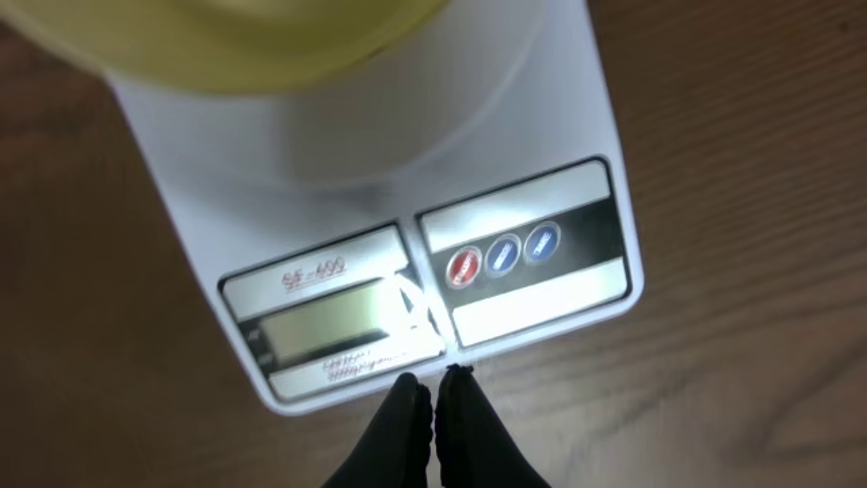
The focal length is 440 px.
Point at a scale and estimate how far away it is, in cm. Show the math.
Pixel: (423, 266)
Edge pixels: (186, 250), (618, 145)
Apparent size = √((618 - 186)² + (250 - 145)²) = 445 px
True size ≈ 15.1 cm
Distance = focal length × true size / apparent size = 440 × 15.1 / 445 = 14.9 cm
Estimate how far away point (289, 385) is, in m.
0.17
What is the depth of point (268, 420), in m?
0.19
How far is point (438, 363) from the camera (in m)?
0.17
